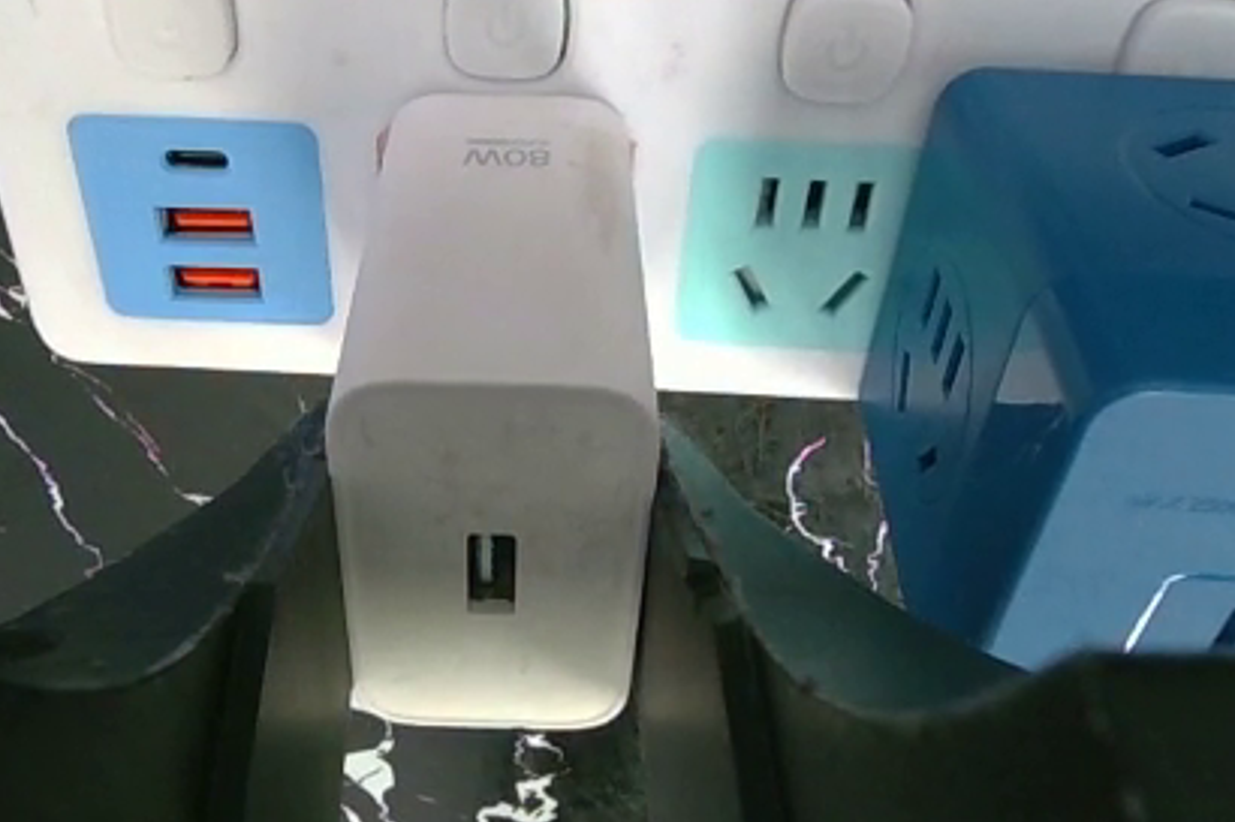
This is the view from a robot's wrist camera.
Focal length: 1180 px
Prompt: check: width of the plug at (495, 417) < 50 mm?
Response: Yes

Prompt: How far does the plug at (495, 417) extend at its longest (mm)?
Response: 74 mm

Prompt: How far from the camera would you say the plug at (495, 417) is (mm)?
Response: 108 mm

